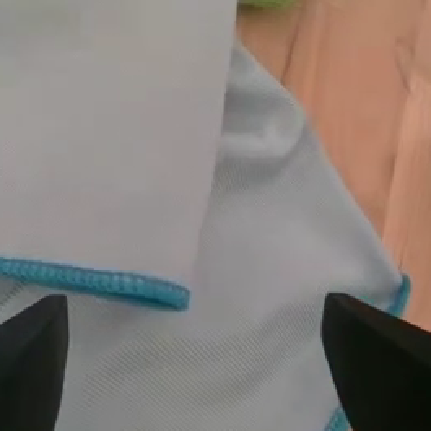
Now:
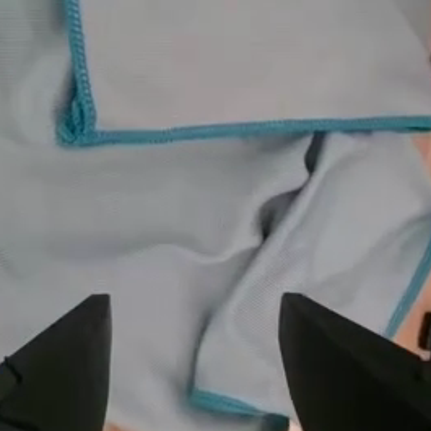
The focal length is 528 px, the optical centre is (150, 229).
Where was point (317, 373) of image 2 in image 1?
on the gripper
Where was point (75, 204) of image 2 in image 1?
out of view
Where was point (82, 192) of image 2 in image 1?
out of view
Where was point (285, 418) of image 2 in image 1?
out of view
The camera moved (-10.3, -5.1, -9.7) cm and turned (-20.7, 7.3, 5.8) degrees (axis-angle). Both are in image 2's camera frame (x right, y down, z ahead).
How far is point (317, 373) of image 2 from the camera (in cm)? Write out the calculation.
Same point in image 1: it moves with the camera, so can't triangulate
Depth ≈ 8.8 cm
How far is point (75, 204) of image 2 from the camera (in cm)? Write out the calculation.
Same point in image 1: out of view, so can't triangulate
Depth ≈ 20.7 cm
